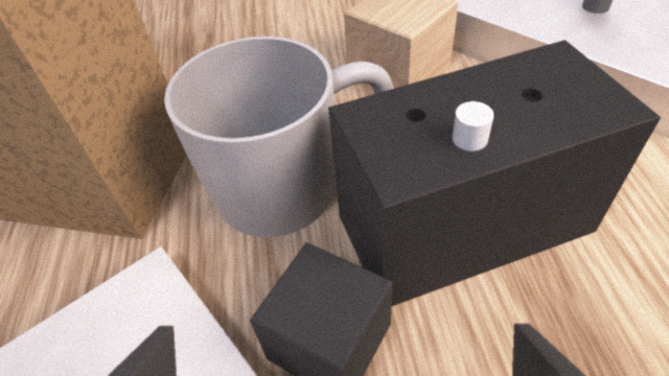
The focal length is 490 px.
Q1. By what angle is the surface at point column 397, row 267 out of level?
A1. About 90 deg.

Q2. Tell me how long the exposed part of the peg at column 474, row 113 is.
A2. About 12 millimetres.

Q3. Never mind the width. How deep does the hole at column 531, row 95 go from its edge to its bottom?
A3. About 4 millimetres.

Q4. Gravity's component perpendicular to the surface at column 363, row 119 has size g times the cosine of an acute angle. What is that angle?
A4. About 0 deg.

